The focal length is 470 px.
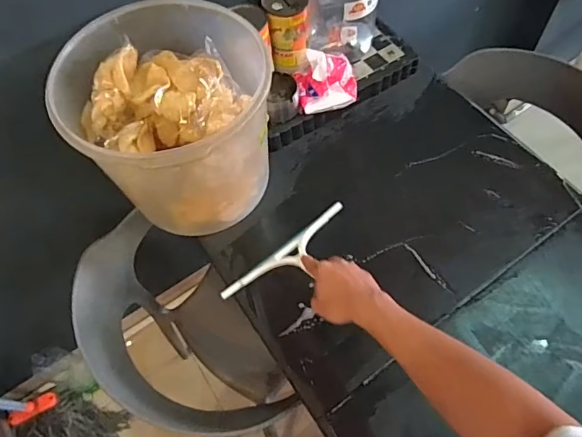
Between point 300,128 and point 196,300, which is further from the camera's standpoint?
point 196,300

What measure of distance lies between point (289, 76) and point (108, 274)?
1.605 feet

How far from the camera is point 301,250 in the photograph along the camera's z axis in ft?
2.406

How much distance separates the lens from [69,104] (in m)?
0.660

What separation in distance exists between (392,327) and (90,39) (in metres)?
0.575

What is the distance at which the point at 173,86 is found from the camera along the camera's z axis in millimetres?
680

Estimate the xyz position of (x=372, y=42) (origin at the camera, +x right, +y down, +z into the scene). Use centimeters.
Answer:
(16.5, -35.9, 92.9)

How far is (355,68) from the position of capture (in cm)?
93.1

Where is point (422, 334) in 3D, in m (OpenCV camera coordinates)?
(0.139, 0.122, 0.492)

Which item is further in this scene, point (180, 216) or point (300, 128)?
point (300, 128)

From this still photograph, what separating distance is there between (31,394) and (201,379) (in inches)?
19.02

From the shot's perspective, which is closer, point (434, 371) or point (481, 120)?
point (434, 371)

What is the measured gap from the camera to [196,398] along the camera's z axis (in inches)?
55.73

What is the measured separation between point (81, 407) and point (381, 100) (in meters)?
1.235

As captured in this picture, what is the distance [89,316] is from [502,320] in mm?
661

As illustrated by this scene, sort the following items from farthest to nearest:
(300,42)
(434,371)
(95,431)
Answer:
1. (95,431)
2. (300,42)
3. (434,371)

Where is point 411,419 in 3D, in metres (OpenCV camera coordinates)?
(0.170, 0.282, 0.660)

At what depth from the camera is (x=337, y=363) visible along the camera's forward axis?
0.709m

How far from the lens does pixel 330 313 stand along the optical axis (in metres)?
0.581

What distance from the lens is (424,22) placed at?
4.381 feet

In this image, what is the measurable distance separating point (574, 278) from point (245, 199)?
551 millimetres

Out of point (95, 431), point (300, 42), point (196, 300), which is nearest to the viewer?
point (300, 42)

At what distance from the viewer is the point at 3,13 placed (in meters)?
0.830
